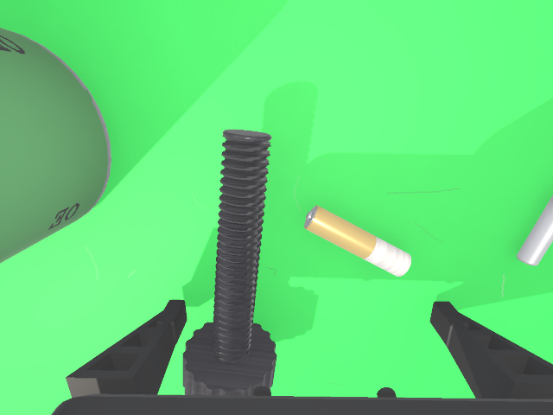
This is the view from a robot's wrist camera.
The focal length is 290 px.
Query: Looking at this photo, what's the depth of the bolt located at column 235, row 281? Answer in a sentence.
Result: Seen from the camera, the bolt located at column 235, row 281 lies at a depth of 10.4 cm.
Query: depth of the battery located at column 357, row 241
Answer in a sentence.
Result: The estimated depth of the battery located at column 357, row 241 from the camera is 11.3 cm.
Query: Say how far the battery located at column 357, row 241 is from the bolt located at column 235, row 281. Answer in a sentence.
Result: The estimated distance from the bolt located at column 235, row 281 to the battery located at column 357, row 241 is 4.8 cm.
